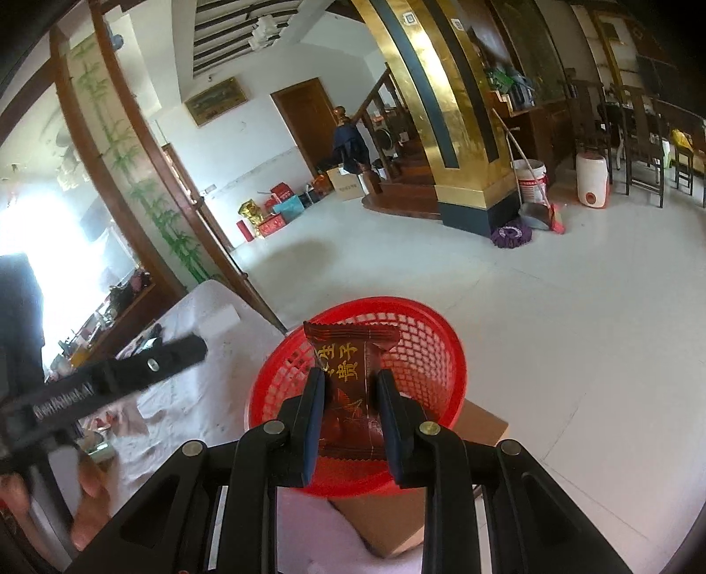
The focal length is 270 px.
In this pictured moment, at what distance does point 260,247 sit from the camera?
11.750 feet

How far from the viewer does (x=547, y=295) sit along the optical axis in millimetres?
1106

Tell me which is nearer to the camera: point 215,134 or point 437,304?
point 437,304

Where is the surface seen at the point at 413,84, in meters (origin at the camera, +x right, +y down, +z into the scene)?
(0.410, -1.370, 1.237)

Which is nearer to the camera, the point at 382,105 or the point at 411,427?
the point at 411,427

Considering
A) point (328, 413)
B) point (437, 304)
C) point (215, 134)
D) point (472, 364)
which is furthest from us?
point (215, 134)

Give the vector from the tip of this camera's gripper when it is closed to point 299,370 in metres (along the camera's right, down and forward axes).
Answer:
(-0.057, 0.038, 0.173)

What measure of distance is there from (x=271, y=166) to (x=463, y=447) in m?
4.80

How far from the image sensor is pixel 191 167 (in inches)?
133.42

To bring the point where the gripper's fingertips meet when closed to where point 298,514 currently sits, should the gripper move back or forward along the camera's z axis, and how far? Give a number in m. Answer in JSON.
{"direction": "forward", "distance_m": 0.063}

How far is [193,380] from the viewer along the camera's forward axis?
1.289ft

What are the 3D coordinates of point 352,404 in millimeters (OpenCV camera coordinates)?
(2, 42, 109)

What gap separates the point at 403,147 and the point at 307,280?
1.95m

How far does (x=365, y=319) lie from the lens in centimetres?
31.5

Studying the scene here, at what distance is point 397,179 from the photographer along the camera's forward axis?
8.765 feet

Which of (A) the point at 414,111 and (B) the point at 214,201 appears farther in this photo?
(B) the point at 214,201

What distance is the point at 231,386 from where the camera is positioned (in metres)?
0.34

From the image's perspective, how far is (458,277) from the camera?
149.7 centimetres

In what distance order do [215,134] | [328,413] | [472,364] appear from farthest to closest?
[215,134]
[472,364]
[328,413]

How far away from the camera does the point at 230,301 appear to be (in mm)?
707

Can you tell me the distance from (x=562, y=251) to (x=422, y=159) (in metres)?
1.74

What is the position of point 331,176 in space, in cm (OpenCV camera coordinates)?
(-22.2, -170.9, 334.1)

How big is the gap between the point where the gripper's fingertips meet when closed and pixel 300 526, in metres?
0.17

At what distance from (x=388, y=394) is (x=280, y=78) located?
5.24 meters

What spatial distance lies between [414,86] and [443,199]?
0.86 metres

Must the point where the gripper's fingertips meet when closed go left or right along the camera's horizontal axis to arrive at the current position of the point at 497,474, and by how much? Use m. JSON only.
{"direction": "right", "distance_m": 0.041}

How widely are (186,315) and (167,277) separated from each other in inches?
17.28
